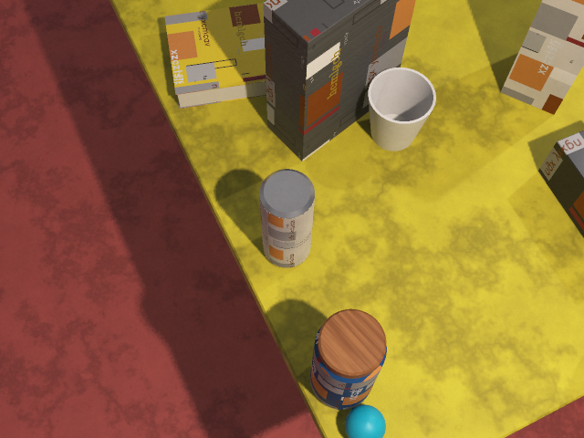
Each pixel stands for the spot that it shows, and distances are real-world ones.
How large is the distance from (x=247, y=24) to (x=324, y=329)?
448 millimetres

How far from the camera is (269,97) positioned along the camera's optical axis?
82.0cm

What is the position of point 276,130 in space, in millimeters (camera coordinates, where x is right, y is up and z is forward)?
(-18, 104, 867)

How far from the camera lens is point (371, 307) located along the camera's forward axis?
0.787 m

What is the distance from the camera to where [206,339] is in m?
1.523

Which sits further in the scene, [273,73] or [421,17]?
[421,17]

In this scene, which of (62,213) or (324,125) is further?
(62,213)

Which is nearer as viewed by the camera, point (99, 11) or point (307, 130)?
point (307, 130)

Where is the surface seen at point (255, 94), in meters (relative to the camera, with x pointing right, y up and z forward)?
(-0.045, 0.152, 0.899)

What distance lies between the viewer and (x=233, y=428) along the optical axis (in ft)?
4.745

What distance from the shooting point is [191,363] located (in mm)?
1501

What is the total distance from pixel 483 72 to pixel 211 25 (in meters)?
0.345

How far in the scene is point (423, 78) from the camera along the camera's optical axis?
82.4 cm

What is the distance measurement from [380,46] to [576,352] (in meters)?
0.383

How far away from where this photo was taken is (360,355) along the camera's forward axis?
0.620 m

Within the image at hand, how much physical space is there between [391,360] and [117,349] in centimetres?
89.0

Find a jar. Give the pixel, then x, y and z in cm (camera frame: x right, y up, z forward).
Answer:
[347, 359], at (4.7, -11.8, 61.9)

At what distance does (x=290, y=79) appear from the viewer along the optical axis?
74.7 cm

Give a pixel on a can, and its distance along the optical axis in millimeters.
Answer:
(286, 217), 688 millimeters
